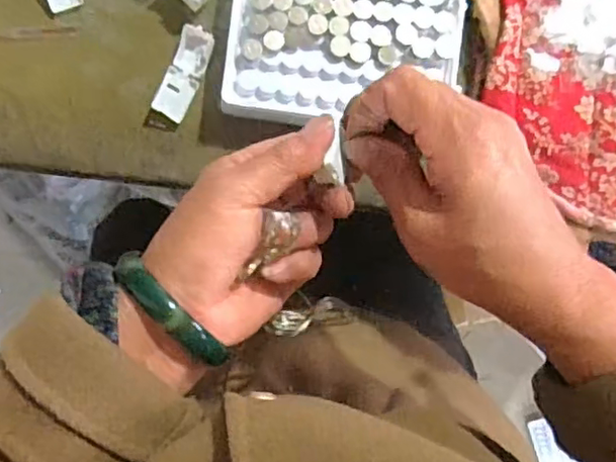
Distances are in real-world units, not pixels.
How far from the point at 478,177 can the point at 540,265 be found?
45mm

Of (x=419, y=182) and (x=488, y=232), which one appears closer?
(x=488, y=232)

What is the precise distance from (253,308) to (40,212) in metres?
0.737

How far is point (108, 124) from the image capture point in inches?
14.81

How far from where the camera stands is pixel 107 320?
270 millimetres

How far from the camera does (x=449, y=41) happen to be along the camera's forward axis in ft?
1.208

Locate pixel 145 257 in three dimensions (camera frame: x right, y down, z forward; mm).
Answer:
(-75, 13, 285)

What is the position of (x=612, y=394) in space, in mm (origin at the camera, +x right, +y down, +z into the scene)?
(126, 69, 258)

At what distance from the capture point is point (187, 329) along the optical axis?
0.276 meters

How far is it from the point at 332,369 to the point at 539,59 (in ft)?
0.750

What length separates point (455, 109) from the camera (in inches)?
10.36

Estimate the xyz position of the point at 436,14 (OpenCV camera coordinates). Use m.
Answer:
(0.072, -0.120, 0.367)

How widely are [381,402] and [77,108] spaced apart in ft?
0.862

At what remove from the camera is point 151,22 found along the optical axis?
0.386m

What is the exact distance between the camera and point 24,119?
0.374 m

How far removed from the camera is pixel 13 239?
106.2 centimetres

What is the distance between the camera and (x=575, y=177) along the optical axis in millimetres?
380

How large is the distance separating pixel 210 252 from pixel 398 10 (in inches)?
7.33

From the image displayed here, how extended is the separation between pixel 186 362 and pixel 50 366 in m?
0.060
